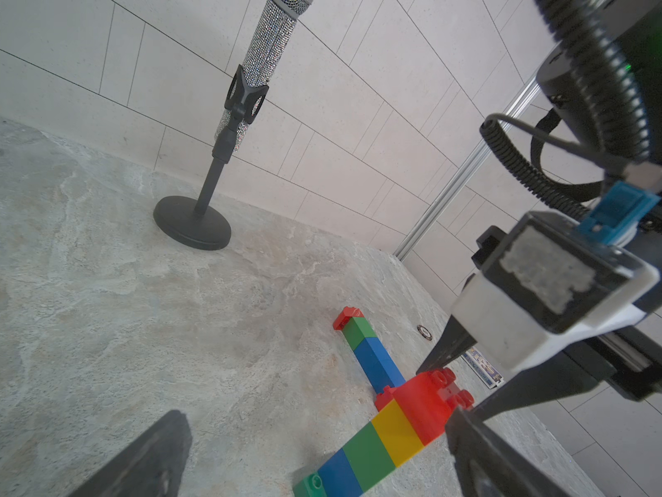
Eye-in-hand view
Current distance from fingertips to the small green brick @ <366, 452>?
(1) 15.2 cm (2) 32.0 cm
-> 1
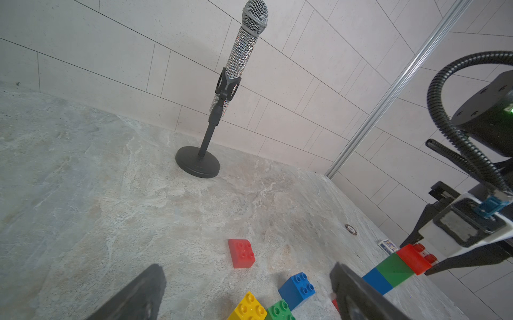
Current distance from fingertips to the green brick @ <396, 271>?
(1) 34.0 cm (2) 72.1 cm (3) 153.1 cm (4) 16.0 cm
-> 1
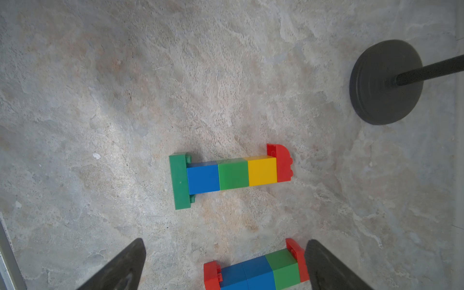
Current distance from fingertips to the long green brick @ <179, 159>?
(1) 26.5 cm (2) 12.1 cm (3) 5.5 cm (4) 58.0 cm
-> 2
